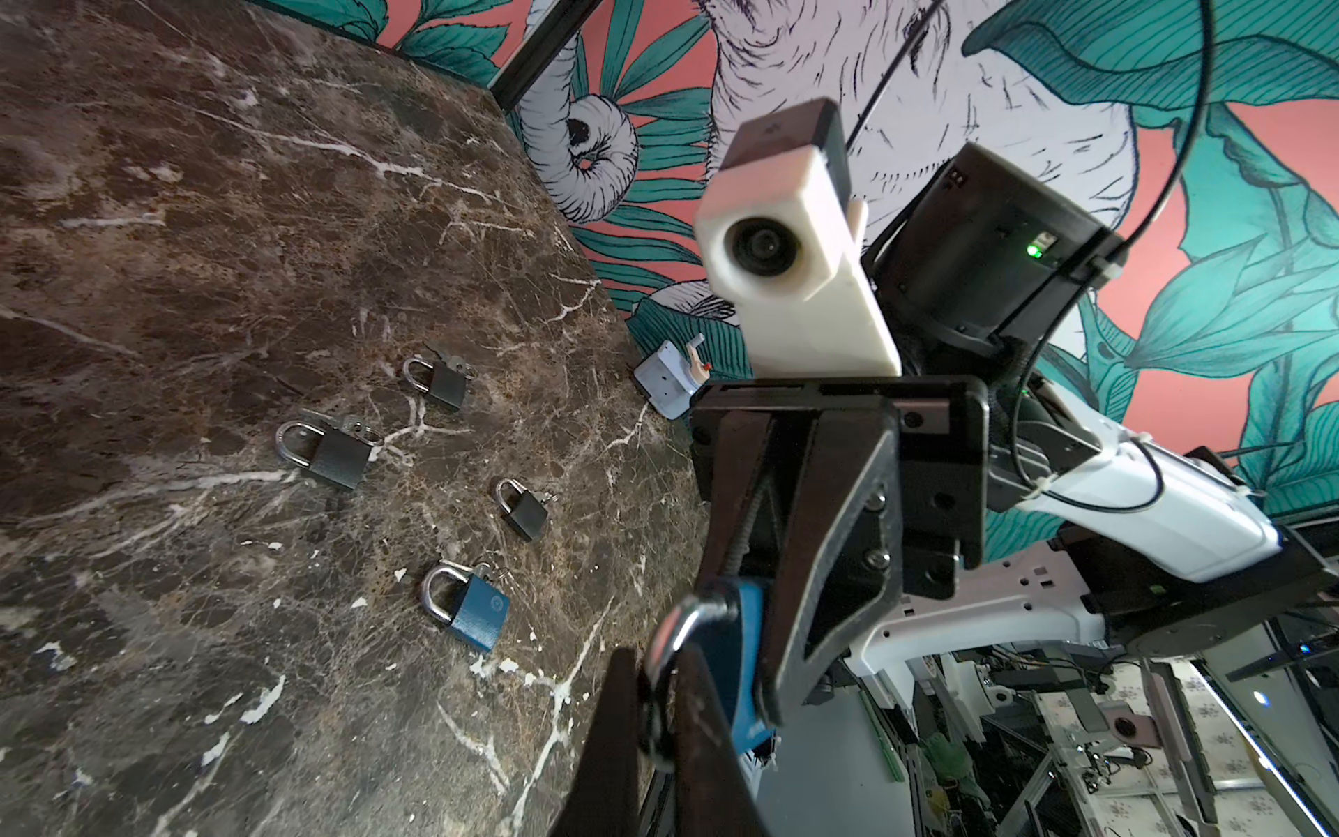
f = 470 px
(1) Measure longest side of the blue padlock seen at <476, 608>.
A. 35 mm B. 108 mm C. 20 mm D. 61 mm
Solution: D
